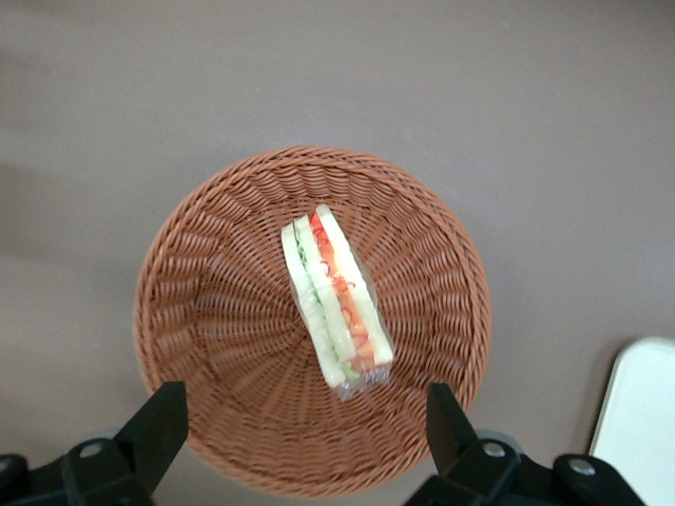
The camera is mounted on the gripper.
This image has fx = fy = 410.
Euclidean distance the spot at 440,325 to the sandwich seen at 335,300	14cm
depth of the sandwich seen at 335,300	28cm
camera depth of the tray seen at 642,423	40cm
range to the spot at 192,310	37cm
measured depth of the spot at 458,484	9cm
